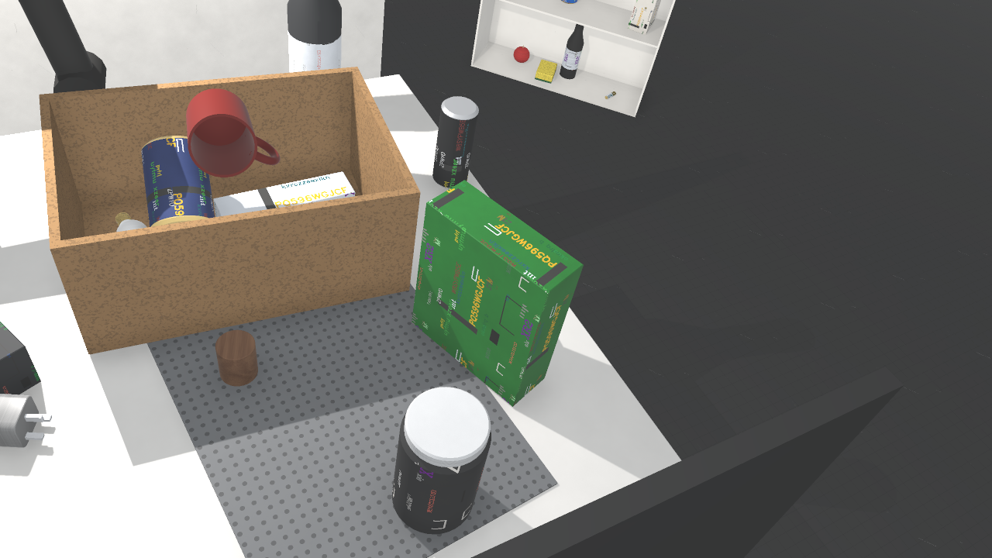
the mug at pixel 223,136 camera depth: 97 cm
more remote of the spot at pixel 110,139 and the plug at pixel 19,420: The spot at pixel 110,139
the cylinder at pixel 236,357 depth value: 85 cm
the box at pixel 491,290 camera distance: 83 cm
the spot at pixel 115,175 to the spot at pixel 18,497 depth separation: 25 cm
the spot at pixel 983,510 distance from lens: 189 cm
the spot at pixel 332,303 camera distance: 98 cm
viewer distance to the spot at pixel 336,194: 106 cm
